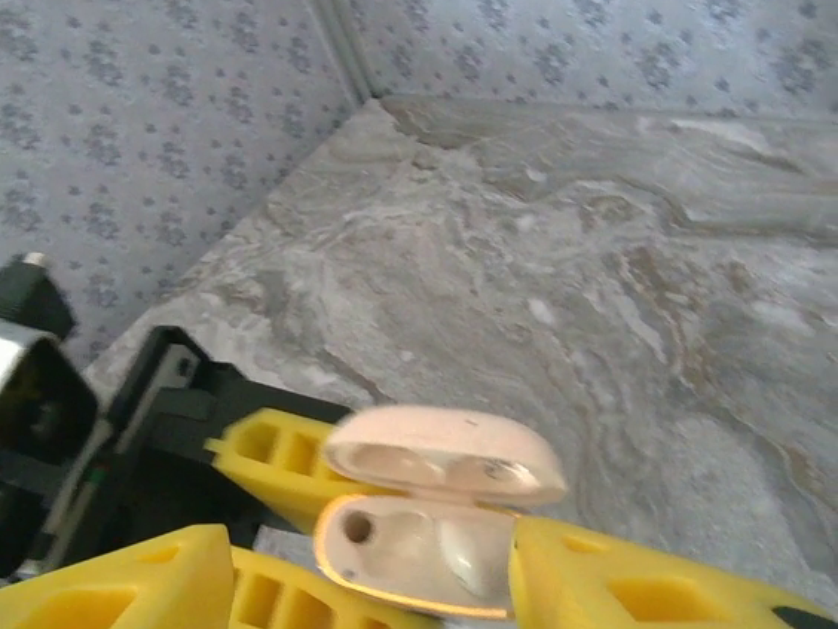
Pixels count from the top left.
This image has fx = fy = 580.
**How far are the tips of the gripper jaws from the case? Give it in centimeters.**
Distance is 3.4 cm.

